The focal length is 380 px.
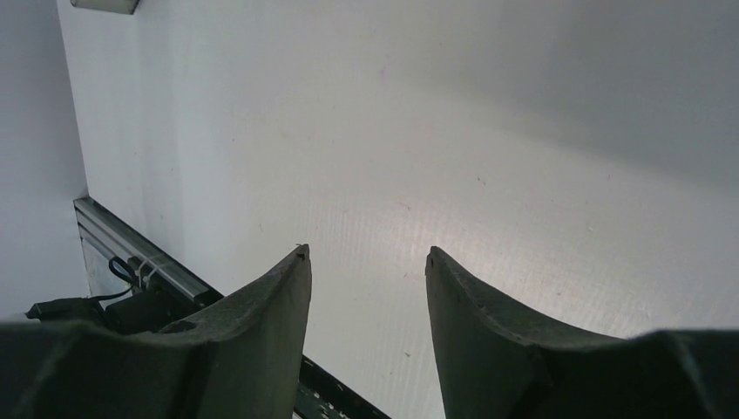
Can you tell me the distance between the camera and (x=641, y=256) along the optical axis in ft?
0.568

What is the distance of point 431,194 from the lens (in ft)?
0.758

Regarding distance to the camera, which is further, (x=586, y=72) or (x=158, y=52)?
(x=158, y=52)

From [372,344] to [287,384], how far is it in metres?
0.200

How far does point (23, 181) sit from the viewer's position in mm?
574

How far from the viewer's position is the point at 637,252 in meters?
0.174

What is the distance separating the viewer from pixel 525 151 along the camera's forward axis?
19.3 centimetres

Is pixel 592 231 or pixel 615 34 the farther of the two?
pixel 592 231

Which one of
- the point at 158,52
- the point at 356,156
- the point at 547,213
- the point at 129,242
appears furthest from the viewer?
the point at 129,242

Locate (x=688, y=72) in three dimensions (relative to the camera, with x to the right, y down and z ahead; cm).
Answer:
(12.6, -5.5, 14.8)

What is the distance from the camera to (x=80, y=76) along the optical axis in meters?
0.505

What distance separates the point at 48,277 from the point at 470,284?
0.810 metres

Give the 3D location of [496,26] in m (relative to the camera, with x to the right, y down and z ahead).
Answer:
(0.062, -0.091, 0.186)

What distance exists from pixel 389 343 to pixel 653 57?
233 mm

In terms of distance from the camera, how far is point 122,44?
41.4 centimetres

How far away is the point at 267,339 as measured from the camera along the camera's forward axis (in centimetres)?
8.5

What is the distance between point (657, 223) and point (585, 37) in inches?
3.52

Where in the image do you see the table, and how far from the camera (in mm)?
(488, 175), 207 mm
